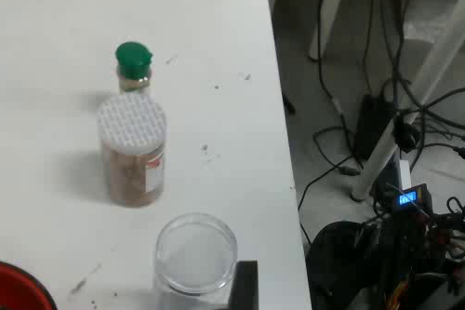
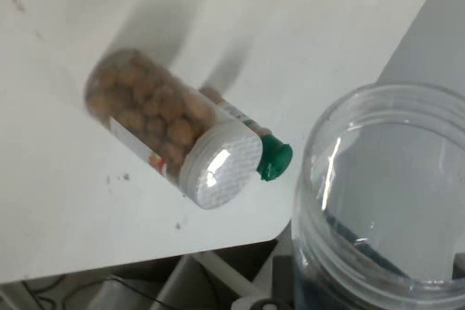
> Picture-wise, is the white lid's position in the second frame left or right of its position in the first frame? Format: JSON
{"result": "right"}
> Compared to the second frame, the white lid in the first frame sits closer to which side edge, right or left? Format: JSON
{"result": "left"}
